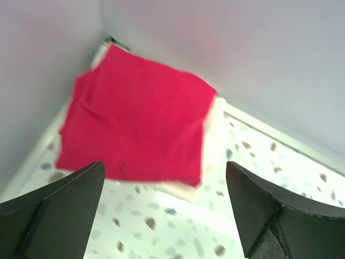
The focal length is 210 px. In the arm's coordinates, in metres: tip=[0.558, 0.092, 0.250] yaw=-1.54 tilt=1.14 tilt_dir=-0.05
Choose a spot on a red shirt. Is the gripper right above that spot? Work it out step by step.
Red shirt: pixel (135, 124)
Spot straight below the gripper: (146, 181)
Gap right in the image ~ -0.023 m
Gap up in the image ~ 0.089 m
Image right, in the arm's axes = (cos(yaw), sin(yaw)) = (cos(-1.54), sin(-1.54)) = (0.031, -1.000)
Image up, in the arm's axes = (-sin(yaw), cos(yaw)) = (1.000, 0.031)
Move = gap right * image right + gap up * image up = -0.023 * (0.031, -1.000) + 0.089 * (1.000, 0.031) = (0.088, 0.026) m
Target = tip + move = (0.558, 0.092) + (0.088, 0.026) = (0.646, 0.118) m
Length of the move = sqrt(0.088**2 + 0.026**2) = 0.092 m
Lined up (within 0.02 m)? 0.092 >= 0.02, so no
